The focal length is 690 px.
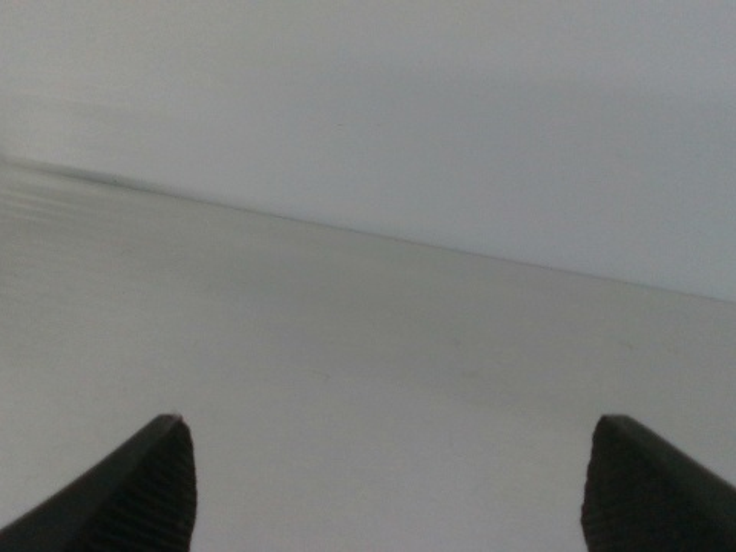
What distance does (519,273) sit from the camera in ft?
2.049

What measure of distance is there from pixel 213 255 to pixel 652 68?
1.333 feet

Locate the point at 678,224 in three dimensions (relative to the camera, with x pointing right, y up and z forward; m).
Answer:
(0.253, 0.042, 0.573)

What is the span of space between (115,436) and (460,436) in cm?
23.1

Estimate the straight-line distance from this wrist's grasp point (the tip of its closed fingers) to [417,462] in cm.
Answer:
33.6

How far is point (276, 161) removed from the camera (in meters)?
0.697

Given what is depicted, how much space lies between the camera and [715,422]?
0.469m

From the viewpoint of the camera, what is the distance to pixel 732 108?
1.690 ft

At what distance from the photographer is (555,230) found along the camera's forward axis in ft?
2.023

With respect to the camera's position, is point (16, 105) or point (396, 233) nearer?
point (396, 233)

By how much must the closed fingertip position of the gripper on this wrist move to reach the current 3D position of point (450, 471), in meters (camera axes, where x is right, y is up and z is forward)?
(0.047, -0.091, 0.317)

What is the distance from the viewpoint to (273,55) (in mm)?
638

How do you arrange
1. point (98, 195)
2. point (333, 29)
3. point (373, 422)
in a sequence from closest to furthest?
point (373, 422) < point (333, 29) < point (98, 195)

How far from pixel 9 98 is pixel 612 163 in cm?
66.0

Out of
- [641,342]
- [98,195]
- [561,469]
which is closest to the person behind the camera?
[561,469]

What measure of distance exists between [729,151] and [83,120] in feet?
2.095

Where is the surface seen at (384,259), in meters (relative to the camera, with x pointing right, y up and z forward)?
(0.015, 0.015, 0.647)

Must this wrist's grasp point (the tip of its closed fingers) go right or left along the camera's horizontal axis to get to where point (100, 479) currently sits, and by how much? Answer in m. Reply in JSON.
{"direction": "left", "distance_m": 0.039}

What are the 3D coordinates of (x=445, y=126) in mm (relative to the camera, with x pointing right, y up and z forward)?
(68, 131, 608)

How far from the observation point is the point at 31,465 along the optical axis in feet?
1.461

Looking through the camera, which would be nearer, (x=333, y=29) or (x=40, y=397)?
(x=40, y=397)

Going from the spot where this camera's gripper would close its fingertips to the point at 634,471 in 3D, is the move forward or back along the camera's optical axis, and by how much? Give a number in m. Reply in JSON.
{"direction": "back", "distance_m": 0.018}

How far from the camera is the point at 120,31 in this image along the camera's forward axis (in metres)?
0.689

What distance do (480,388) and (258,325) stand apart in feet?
0.612

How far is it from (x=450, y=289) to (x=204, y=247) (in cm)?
24.1

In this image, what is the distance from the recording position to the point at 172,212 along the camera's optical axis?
0.730 meters

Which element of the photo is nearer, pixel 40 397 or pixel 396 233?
pixel 40 397
